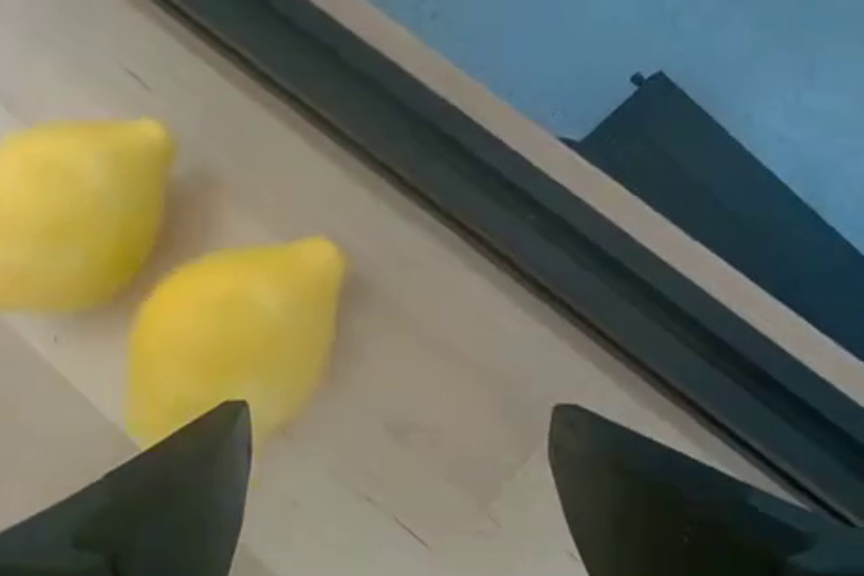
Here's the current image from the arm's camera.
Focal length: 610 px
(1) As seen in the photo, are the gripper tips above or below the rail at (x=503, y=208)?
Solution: below
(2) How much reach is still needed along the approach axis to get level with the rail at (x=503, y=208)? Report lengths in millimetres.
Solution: 57mm
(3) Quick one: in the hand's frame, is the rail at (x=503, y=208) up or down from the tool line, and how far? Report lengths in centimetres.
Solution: up 3.3cm
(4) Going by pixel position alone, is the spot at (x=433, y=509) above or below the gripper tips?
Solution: below
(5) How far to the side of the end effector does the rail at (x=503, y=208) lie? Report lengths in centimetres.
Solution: right 2.7cm
